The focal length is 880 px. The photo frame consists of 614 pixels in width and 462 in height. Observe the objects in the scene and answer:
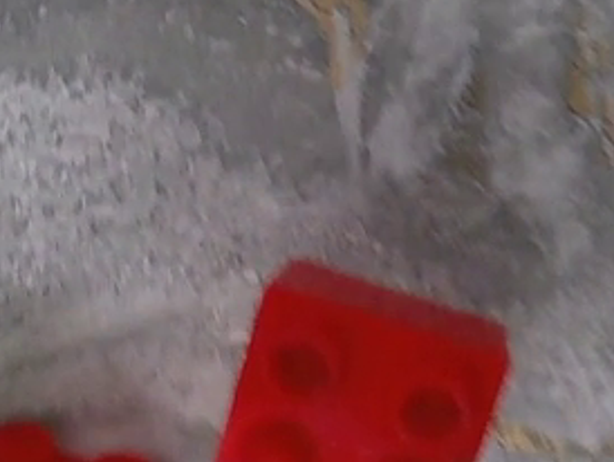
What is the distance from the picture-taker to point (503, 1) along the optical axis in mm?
116

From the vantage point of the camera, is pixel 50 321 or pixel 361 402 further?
pixel 50 321

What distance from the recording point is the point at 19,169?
13.1 centimetres

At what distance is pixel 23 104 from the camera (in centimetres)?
12.9

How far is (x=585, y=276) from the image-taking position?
0.119 metres

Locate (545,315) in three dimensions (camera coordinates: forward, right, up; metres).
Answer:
(0.121, 0.033, -0.012)

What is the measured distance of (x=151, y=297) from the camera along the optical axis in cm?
13.0

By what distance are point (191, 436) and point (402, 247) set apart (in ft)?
0.141

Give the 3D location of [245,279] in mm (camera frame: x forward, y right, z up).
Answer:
(127, -9, -7)

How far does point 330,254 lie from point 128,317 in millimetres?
32

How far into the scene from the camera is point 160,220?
0.420 ft

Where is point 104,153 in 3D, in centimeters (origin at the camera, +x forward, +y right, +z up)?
(12.8, -3.0, 1.1)

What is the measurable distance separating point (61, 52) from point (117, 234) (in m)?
0.027

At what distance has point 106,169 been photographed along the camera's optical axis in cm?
12.8

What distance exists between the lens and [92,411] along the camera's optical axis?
13.4cm

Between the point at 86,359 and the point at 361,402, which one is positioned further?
the point at 86,359

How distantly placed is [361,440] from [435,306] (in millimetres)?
23

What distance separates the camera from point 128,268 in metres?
0.130

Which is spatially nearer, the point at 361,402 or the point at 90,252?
the point at 361,402

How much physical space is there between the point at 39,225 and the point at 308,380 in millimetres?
50

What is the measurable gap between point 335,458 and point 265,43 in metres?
0.057
